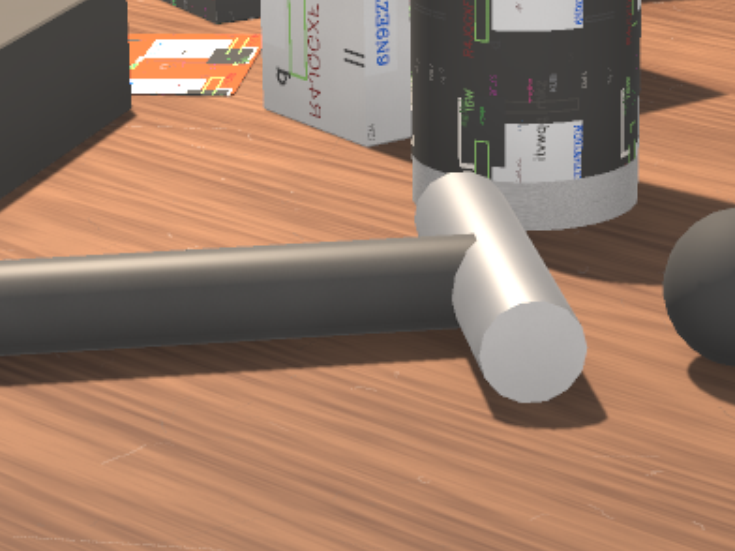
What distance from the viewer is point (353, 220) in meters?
0.80

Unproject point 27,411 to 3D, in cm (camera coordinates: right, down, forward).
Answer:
(-8.4, 3.4, 66.0)

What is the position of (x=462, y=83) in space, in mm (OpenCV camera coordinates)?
(28, -56, 779)

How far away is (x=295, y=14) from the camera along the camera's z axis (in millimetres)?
889

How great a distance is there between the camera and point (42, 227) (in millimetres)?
798

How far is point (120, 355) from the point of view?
695 mm

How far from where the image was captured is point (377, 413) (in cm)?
65.5

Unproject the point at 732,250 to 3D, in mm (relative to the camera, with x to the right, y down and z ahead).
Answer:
(90, -6, 660)

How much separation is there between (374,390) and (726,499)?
0.10 meters

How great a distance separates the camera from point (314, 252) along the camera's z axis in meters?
0.69

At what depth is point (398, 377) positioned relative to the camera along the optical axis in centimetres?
67.7

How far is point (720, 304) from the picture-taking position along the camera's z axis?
0.66m

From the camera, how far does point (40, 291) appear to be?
2.236 feet

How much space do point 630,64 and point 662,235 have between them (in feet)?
0.17

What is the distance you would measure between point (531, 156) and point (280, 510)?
210mm
